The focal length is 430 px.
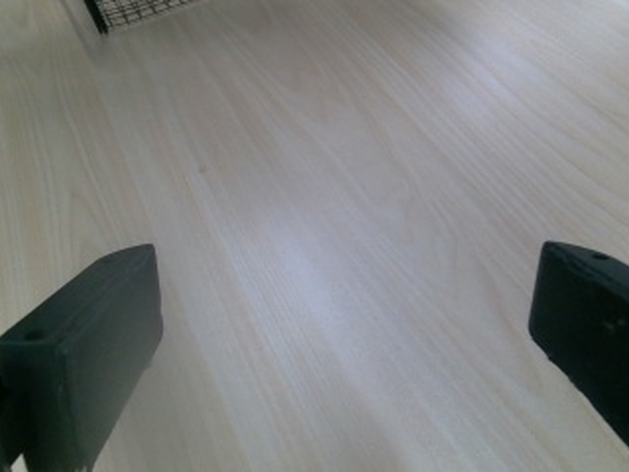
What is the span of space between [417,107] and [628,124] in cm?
13.5

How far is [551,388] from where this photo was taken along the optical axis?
19.6cm

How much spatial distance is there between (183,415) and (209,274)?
72 millimetres

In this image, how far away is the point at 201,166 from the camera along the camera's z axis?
0.273 m

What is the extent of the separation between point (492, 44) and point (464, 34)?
2.3 centimetres

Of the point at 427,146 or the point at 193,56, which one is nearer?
the point at 427,146

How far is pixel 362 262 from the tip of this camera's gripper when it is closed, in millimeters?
121

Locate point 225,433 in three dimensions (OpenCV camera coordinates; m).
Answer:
(-0.040, 0.088, 0.189)

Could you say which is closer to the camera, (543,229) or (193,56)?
(543,229)

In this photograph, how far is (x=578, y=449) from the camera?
0.182 metres

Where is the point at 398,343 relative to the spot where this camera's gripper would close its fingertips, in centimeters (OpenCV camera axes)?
(3.4, 4.6, 9.6)

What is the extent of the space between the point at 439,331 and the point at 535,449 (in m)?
0.062

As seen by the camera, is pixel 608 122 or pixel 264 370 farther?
pixel 608 122

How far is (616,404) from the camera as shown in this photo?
7.2cm

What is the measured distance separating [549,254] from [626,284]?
0.015 metres

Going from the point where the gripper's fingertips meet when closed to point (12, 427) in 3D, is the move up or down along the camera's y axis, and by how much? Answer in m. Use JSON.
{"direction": "down", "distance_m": 0.021}

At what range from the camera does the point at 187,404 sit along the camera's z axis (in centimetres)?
19.6

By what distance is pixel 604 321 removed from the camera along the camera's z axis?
0.241ft

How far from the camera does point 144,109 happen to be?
30.3 centimetres

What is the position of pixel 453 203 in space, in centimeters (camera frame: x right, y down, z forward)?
(8.1, -1.9, 25.2)

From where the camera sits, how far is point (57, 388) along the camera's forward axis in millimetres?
61

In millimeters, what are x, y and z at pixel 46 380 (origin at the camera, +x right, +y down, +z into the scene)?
(-38, 21, 60)

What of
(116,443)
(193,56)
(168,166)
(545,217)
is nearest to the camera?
(116,443)

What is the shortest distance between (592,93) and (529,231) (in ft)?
0.435

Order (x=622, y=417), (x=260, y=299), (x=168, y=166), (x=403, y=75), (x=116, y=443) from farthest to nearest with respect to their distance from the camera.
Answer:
(x=403, y=75), (x=168, y=166), (x=260, y=299), (x=116, y=443), (x=622, y=417)

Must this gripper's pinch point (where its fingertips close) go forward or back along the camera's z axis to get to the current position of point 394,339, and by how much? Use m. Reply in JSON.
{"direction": "forward", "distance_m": 0.097}

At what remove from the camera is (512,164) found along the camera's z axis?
0.266 metres
